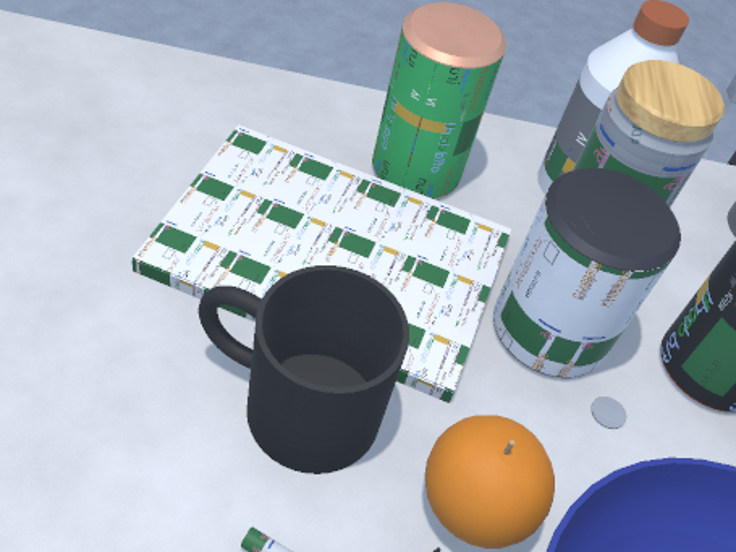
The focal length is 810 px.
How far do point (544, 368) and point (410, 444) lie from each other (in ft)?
0.315

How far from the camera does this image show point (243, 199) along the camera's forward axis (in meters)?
0.526

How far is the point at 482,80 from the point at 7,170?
0.313m

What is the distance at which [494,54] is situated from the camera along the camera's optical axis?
1.597 ft

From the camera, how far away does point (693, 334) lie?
0.478 m

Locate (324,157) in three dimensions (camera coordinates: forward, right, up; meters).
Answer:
(0.564, -0.031, 0.083)

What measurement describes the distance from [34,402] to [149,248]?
0.111m

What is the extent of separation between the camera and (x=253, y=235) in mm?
509

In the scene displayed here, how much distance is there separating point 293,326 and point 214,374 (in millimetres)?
55

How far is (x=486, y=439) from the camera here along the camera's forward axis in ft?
1.289

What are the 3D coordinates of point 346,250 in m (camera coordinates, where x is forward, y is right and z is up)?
(0.514, -0.013, 0.016)

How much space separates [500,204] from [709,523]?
0.251 m

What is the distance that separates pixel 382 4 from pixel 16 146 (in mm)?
1924

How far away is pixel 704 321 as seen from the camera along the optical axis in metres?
0.467

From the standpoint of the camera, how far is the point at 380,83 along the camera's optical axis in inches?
81.67

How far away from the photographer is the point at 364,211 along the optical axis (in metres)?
0.538

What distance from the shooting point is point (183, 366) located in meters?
0.456

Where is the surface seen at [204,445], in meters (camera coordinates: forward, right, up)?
(0.429, -0.086, -0.089)
